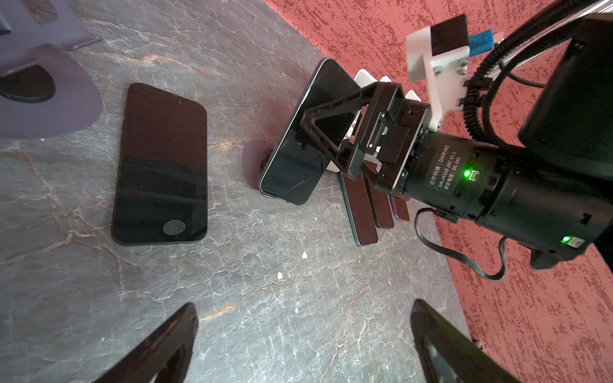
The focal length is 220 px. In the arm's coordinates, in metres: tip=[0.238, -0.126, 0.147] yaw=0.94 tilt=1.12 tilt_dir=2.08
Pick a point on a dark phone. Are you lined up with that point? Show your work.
Dark phone: pixel (354, 188)
Where the gripper would land, going straight down: (194, 315)
Offset right in the image: about 0.251 m
Offset up in the image: about 0.203 m
Image right, in the arm's axes = (cos(yaw), sin(yaw)) = (cos(0.94), sin(0.94)) = (0.590, 0.808)
Image up, in the arm's axes = (-sin(yaw), cos(yaw)) = (-0.808, 0.590)
Move = offset right * image right + offset up * image up = 0.251 * (0.590, 0.808) + 0.203 * (-0.808, 0.590) = (-0.016, 0.323) m
Goal = tip + move = (0.238, -0.126) + (-0.016, 0.323) = (0.222, 0.197) m
Distance to move = sqrt((-0.016)^2 + 0.323^2) = 0.323 m
Lined up (within 0.02 m)? 0.323 >= 0.02, so no
